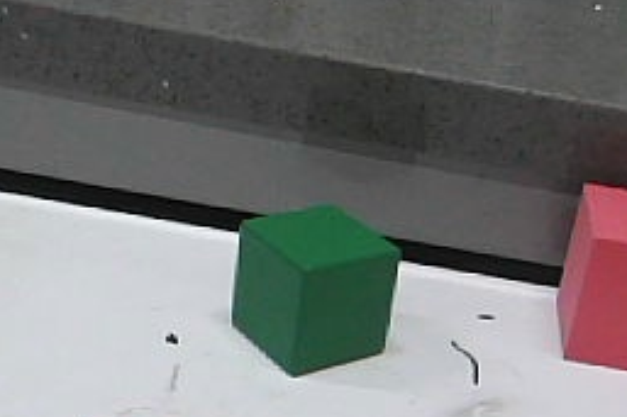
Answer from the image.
The distance from the camera to the green cube at (318,274) is 462mm.
To fit around the green cube at (318,274), the fingers should spread 64mm.
